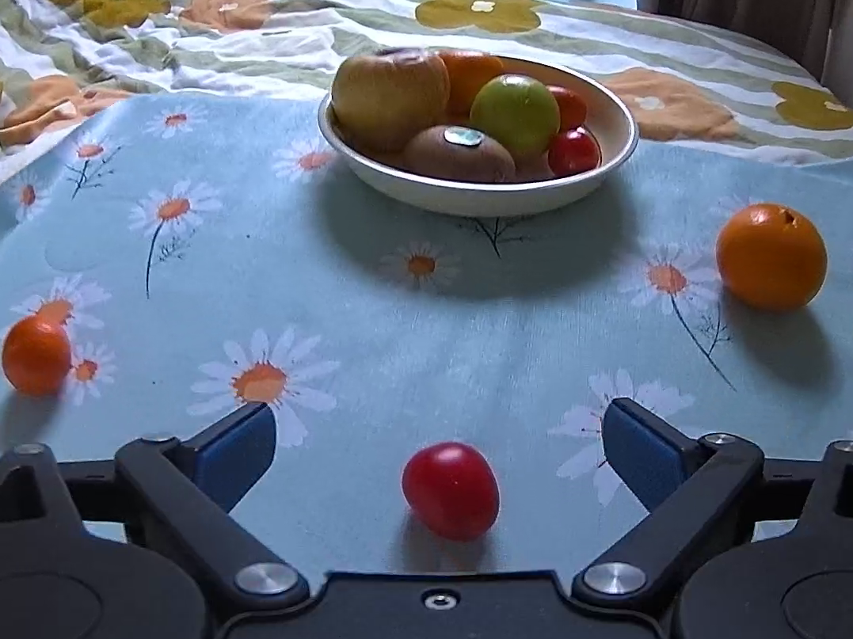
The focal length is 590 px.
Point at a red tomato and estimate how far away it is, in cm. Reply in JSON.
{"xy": [451, 491], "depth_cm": 18.2}
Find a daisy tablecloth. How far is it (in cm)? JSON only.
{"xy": [308, 281], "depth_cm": 29.0}
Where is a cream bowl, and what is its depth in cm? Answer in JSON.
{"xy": [529, 196], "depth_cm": 29.7}
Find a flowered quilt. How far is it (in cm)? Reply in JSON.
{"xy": [371, 28], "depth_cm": 108.9}
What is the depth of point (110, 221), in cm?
32.7
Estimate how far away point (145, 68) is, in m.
1.00
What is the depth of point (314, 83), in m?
0.92
